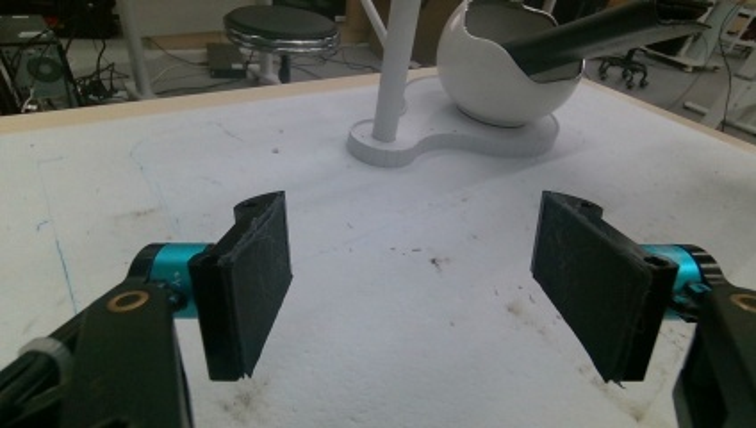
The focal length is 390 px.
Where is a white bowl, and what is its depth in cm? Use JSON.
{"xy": [505, 97], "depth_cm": 33.3}
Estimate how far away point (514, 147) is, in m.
0.36
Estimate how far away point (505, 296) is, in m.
0.22
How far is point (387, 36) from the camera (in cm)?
27.4
